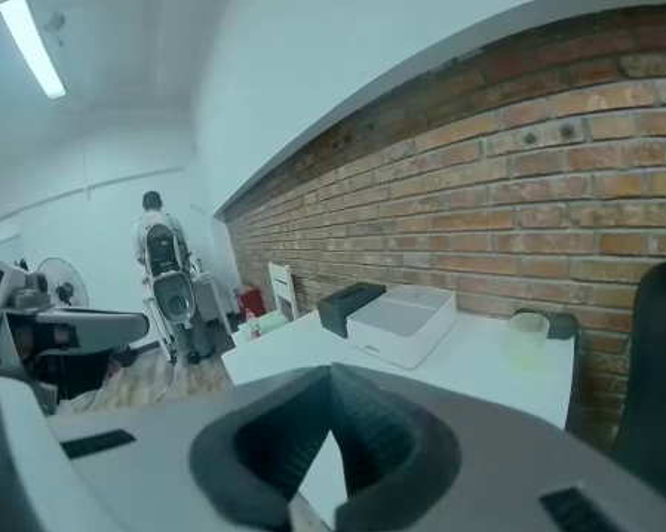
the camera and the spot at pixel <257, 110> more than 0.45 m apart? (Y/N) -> Y.
